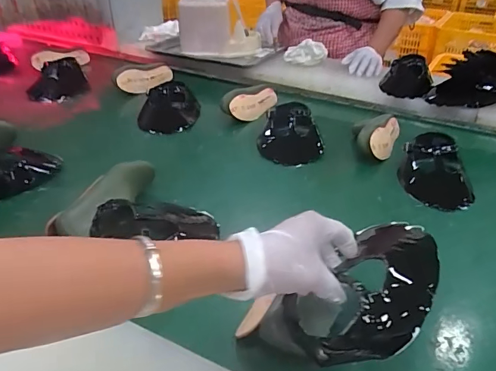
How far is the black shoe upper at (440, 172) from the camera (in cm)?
77.9
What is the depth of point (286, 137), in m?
0.859
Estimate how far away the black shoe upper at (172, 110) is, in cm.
101.2
